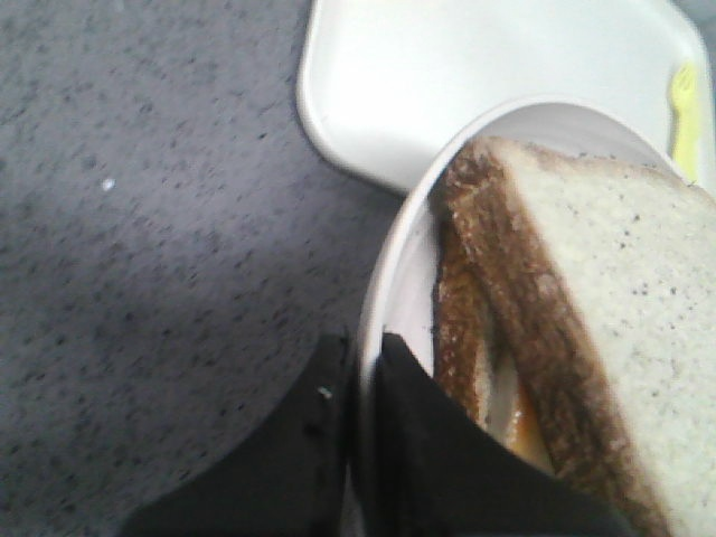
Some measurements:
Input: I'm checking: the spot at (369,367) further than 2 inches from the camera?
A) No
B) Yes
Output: B
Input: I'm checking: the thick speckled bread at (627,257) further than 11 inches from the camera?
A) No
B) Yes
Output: A
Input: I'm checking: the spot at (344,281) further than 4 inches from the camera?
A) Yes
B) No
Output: A
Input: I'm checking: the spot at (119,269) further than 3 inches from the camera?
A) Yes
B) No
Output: A
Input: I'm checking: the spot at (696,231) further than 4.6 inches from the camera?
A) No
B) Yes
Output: B
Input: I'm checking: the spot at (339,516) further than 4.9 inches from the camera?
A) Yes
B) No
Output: B
